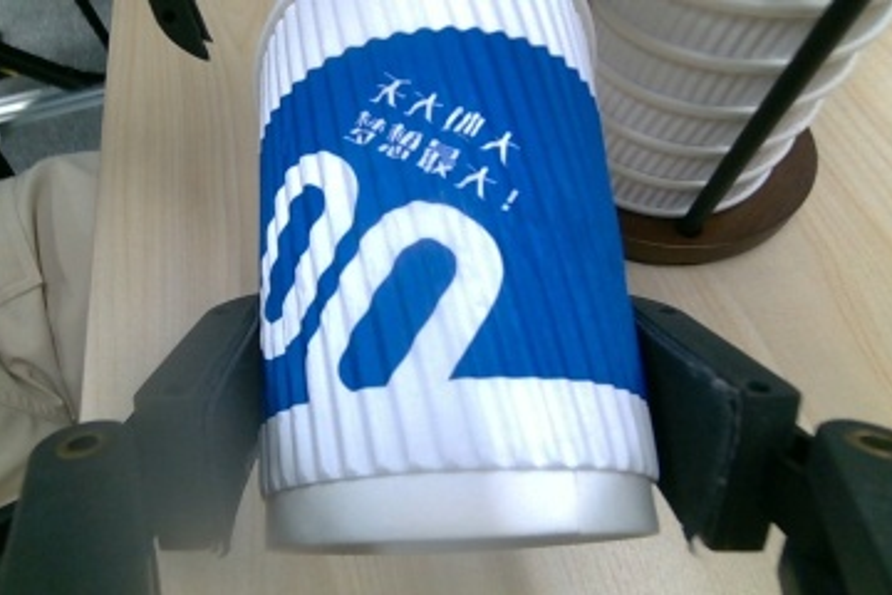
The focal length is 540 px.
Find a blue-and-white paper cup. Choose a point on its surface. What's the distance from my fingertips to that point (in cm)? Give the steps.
Where the fingertips would meet: at (431, 328), depth ≈ 11.2 cm
Blue-and-white paper cup: at (457, 432), depth ≈ 5.8 cm
Ahead = object depth - fingertip depth = 5.8 - 11.2 = -5.4 cm
Right of the fingertips ≈ -0.1 cm
Down from the fingertips ≈ 0.8 cm
Straight-line distance = √(ahead² + right² + down²) = √((-5.4)² + (-0.1)² + 0.8²) = 5.5 cm
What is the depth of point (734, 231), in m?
0.182
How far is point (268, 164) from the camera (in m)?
0.079
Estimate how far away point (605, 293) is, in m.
0.069
